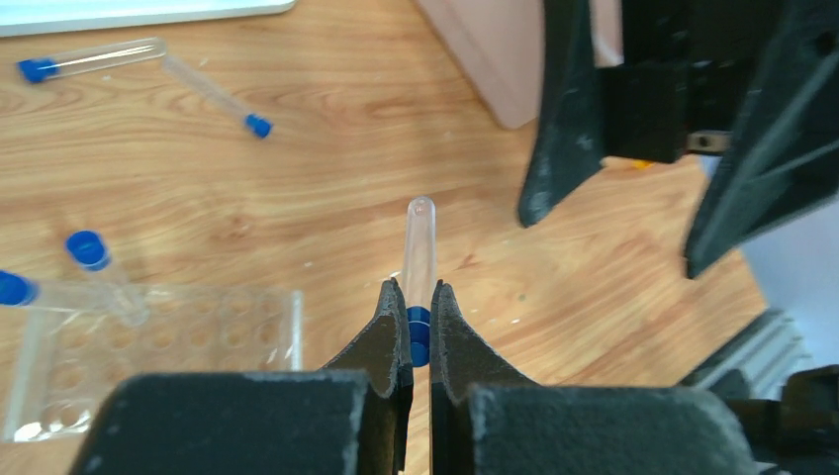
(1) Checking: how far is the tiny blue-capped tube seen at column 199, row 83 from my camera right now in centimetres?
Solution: Looks like 31.6 centimeters.
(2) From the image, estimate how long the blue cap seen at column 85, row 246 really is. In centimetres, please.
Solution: Roughly 1.9 centimeters at its longest.
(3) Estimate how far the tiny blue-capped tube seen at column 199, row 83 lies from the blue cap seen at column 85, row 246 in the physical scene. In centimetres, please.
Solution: Straight line: 17.8 centimeters.
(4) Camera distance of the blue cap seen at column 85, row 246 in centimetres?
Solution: 18.5 centimeters.
